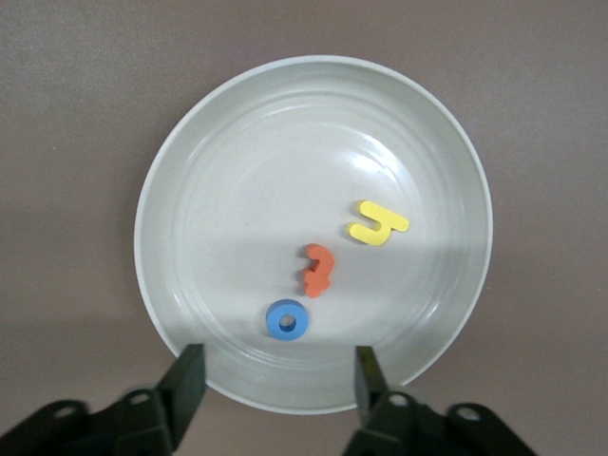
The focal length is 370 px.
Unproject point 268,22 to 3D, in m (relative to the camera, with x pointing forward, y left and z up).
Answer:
(0.199, 0.021, 0.113)

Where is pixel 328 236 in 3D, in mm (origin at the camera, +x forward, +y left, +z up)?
(220, -13, -4)

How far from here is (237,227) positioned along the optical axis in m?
0.209

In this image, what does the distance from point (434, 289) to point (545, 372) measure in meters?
0.125

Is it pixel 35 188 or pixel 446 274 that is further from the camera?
pixel 446 274

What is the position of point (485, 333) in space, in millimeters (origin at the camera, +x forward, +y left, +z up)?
(256, -126, -73)

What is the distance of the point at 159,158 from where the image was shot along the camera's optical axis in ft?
0.583

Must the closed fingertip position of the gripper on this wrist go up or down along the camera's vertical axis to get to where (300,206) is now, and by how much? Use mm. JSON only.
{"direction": "up", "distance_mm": 73}

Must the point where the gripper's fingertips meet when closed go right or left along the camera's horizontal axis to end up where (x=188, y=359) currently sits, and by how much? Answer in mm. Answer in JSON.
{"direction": "left", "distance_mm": 34}

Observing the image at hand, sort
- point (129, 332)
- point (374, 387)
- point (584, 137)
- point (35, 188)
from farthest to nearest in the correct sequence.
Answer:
point (584, 137) > point (129, 332) > point (35, 188) > point (374, 387)

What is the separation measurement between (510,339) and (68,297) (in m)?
0.286

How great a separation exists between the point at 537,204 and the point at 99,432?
26.9cm

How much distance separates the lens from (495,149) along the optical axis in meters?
0.235

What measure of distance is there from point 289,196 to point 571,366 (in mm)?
250

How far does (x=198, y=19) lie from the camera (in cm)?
19.2

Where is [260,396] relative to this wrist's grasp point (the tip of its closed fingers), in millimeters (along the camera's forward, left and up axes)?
(52, 16, -39)

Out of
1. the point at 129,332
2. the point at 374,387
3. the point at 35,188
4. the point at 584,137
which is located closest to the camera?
the point at 374,387

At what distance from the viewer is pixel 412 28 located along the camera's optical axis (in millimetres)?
213

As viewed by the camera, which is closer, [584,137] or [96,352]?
[96,352]

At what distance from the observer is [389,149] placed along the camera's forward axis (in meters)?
0.217

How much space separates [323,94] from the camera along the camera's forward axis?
0.200 m

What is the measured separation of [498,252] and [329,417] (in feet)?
0.521

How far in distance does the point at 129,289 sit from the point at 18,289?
5.7 cm

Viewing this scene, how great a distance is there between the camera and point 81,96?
18.8 cm

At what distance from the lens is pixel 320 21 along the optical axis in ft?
0.667

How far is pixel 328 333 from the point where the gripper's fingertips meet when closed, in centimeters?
7.1

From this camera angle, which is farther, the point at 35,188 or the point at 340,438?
the point at 340,438
